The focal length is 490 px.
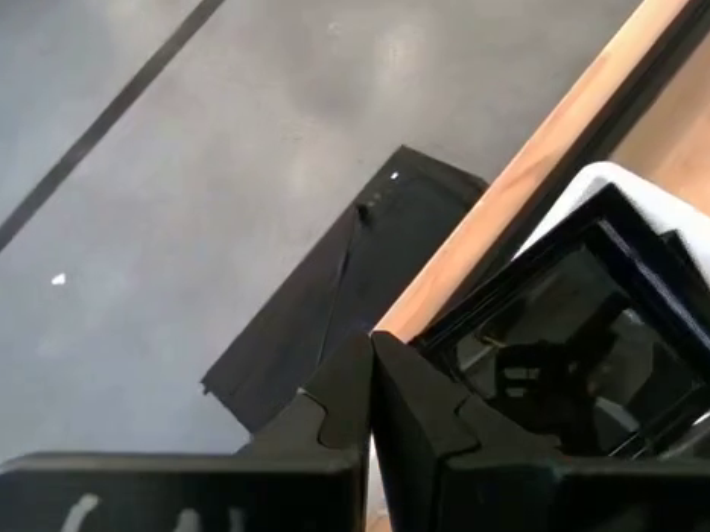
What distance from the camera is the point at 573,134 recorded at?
29.3cm

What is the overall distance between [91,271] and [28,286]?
0.216m

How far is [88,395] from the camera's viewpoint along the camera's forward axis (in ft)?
4.013

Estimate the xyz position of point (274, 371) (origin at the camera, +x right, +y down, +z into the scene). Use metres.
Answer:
(-0.109, 0.142, 0.656)

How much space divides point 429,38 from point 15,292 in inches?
53.32

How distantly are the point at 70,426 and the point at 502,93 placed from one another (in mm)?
1372

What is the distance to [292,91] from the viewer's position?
4.455 ft

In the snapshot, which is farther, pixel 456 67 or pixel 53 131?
pixel 53 131

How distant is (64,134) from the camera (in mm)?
1489

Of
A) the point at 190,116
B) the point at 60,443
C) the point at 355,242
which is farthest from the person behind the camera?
the point at 190,116

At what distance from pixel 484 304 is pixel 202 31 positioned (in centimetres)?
161.9

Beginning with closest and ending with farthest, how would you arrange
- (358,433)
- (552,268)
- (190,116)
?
(358,433) → (552,268) → (190,116)

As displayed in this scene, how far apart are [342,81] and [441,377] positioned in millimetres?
1356

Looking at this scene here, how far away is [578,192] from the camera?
142 mm

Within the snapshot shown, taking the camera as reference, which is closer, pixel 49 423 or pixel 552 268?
pixel 552 268

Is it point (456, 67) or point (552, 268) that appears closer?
point (552, 268)

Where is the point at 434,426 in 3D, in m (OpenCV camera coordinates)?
(0.011, 0.022, 0.066)

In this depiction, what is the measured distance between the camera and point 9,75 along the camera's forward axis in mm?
1621

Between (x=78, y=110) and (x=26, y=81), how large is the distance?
0.919 ft

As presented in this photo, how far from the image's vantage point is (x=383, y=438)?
88 mm

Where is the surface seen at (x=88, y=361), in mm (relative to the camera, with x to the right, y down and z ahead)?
(-698, 249, 1251)

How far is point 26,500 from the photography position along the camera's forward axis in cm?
3.3

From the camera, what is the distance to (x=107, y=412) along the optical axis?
1200 millimetres
